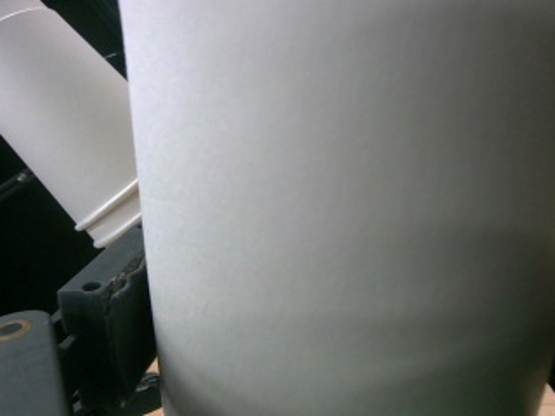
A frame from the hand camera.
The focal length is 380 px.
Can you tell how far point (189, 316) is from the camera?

It's 6 centimeters away.

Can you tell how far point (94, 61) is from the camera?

It's 22 centimeters away.

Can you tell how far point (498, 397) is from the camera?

It's 6 centimeters away.

